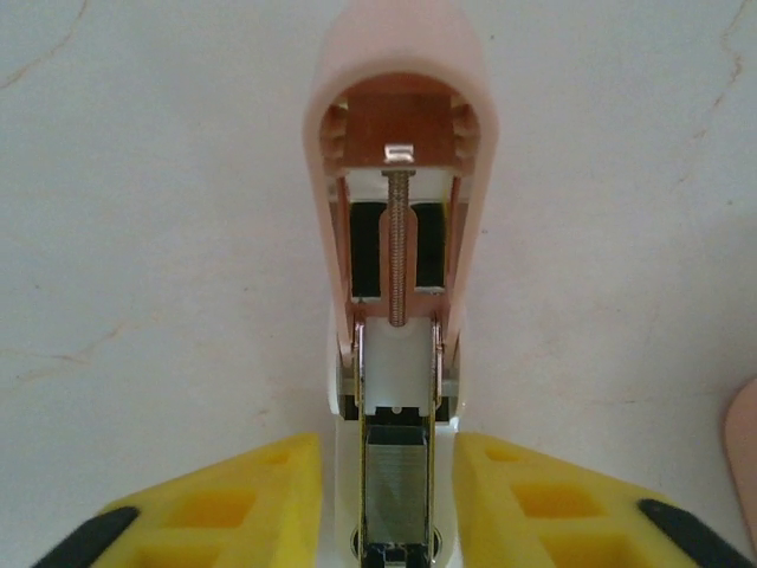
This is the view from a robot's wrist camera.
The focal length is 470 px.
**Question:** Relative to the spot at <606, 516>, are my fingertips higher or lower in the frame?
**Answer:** higher

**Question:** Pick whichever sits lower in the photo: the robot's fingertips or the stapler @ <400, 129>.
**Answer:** the robot's fingertips

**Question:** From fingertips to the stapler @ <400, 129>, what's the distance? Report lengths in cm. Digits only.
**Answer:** 6.6

